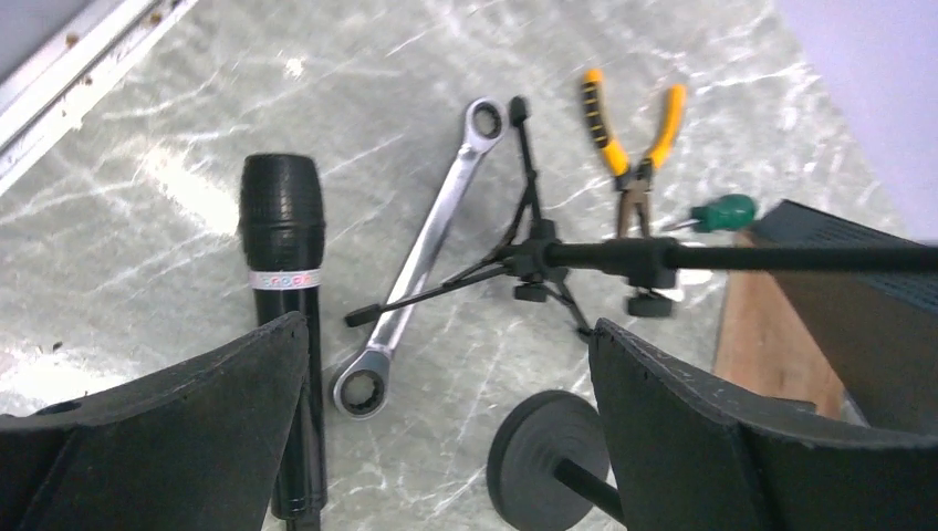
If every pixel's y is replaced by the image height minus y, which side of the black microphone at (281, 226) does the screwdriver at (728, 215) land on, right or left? right
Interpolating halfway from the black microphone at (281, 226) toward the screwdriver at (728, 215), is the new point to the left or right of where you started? right
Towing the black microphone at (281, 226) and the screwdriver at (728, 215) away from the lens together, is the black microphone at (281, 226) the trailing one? yes
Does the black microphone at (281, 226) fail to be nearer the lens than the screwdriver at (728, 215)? no
